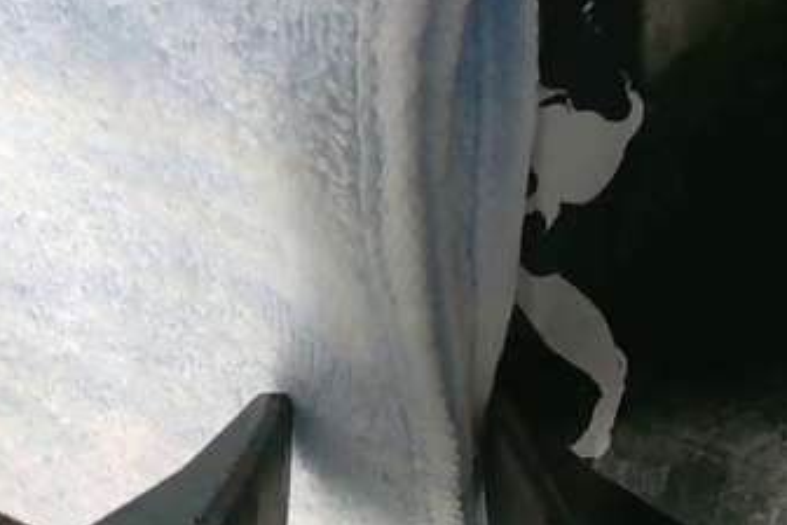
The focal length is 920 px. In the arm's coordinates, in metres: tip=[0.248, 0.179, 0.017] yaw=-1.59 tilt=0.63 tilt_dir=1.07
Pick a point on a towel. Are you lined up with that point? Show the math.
Towel: at (85, 116)
Going straight down, the gripper lands at: (387, 415)
Error right in the image ≈ -0.046 m
Error up in the image ≈ 0.045 m
Image right, in the arm's axes = (cos(yaw), sin(yaw)) = (cos(-1.59), sin(-1.59)) = (-0.019, -1.000)
Image up, in the arm's axes = (-sin(yaw), cos(yaw)) = (1.000, -0.019)
Move = error right * image right + error up * image up = -0.046 * (-0.019, -1.000) + 0.045 * (1.000, -0.019) = (0.046, 0.045) m
Target = tip + move = (0.248, 0.179) + (0.046, 0.045) = (0.294, 0.224) m
Length of the move = sqrt(0.046^2 + 0.045^2) = 0.064 m
Lined up (within 0.02 m)? 0.064 >= 0.02, so no
